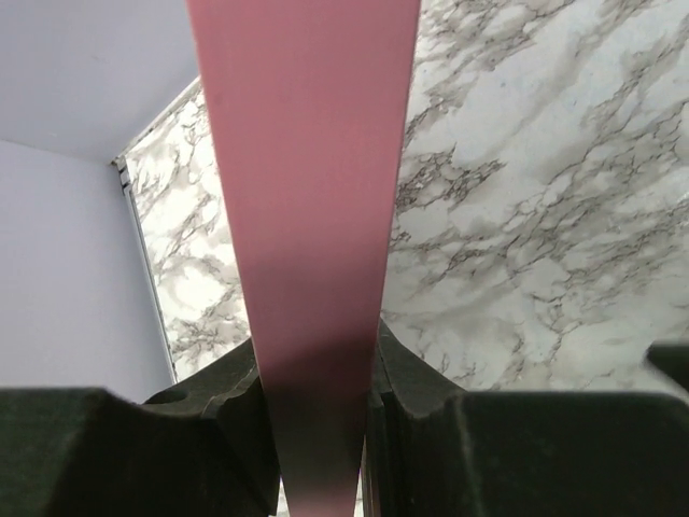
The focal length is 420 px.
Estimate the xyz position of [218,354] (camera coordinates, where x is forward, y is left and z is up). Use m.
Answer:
(0.608, 0.187, -0.132)

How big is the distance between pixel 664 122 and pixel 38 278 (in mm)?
767

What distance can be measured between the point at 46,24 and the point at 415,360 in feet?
2.075

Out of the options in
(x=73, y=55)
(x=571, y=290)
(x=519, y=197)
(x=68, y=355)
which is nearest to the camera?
(x=571, y=290)

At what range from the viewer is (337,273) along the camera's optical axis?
0.228ft

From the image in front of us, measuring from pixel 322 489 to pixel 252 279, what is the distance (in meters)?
0.080

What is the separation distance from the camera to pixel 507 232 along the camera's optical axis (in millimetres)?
419

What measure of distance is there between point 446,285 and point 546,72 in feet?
0.759

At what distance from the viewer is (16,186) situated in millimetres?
626

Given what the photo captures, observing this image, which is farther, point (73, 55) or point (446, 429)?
point (73, 55)

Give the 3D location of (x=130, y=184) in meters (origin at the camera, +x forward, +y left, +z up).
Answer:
(0.745, 0.385, 0.141)

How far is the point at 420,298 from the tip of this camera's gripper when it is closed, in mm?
325

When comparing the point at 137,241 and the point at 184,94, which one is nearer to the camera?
the point at 184,94

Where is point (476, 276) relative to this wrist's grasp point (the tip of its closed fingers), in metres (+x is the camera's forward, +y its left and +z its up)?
(0.284, -0.139, 0.006)

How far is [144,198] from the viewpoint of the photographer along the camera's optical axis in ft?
2.305

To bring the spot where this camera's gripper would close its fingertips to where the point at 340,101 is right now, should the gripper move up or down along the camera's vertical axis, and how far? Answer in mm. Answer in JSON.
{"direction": "up", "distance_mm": 39}

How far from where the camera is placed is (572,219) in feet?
1.285

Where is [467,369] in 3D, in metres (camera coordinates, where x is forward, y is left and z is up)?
(0.434, -0.124, -0.110)

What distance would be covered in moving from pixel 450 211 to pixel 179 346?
0.458 m

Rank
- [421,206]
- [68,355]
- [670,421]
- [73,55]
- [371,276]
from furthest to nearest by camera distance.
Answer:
[68,355] → [73,55] → [421,206] → [371,276] → [670,421]

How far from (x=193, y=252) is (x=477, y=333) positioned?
43.2cm

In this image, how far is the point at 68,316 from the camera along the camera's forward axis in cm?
60.8

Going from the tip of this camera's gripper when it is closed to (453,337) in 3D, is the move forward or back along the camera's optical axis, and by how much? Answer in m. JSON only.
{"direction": "forward", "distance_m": 0.294}

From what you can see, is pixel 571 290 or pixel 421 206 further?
pixel 421 206

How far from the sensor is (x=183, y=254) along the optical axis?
651mm

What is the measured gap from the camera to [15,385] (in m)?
0.523

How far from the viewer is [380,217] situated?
6.3 cm
